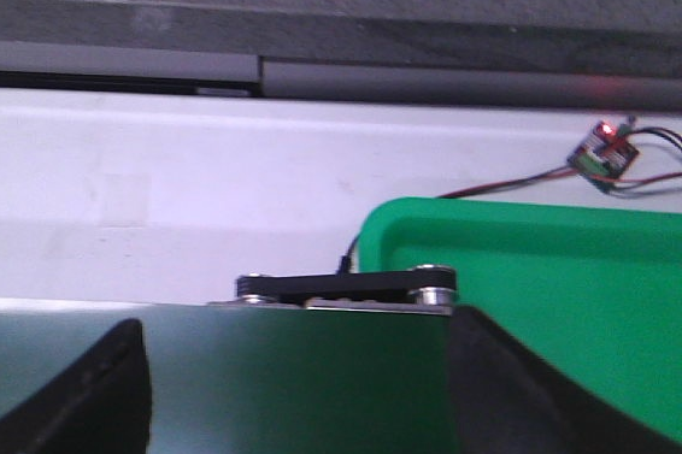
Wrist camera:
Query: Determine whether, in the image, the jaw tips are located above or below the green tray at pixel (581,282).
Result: below
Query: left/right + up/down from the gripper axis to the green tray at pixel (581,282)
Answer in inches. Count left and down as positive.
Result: -7.0, 4.3
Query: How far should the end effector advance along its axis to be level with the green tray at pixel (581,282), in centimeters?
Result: 22.8
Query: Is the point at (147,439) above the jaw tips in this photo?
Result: no
